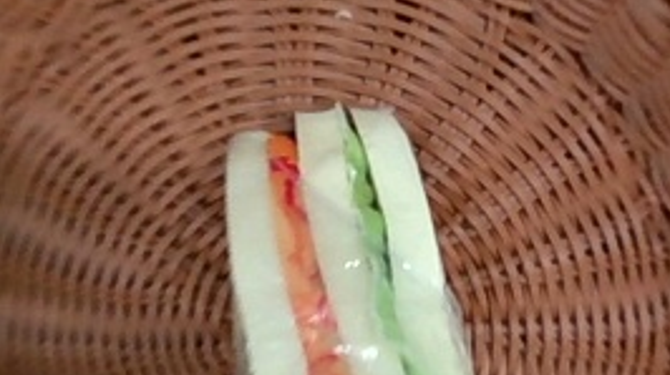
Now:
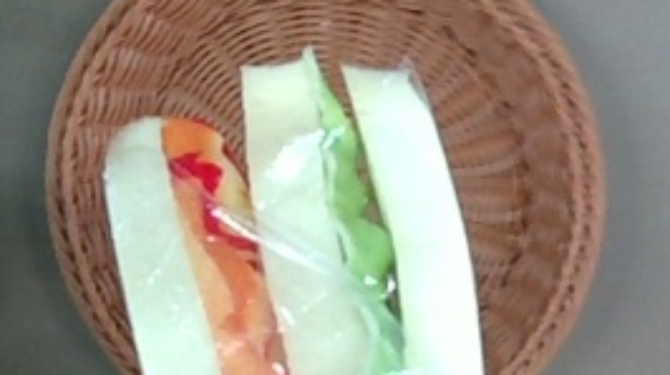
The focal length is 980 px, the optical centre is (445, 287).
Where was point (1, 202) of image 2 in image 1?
out of view
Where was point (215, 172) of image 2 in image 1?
moved
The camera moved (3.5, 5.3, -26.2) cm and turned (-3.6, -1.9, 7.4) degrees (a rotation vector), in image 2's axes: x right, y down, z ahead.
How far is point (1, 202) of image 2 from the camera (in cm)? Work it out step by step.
In image 1: out of view, so can't triangulate
Depth by eye ≈ 57.0 cm
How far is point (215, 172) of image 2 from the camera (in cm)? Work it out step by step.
In image 1: it moved, so can't triangulate
Depth by eye ≈ 16.2 cm
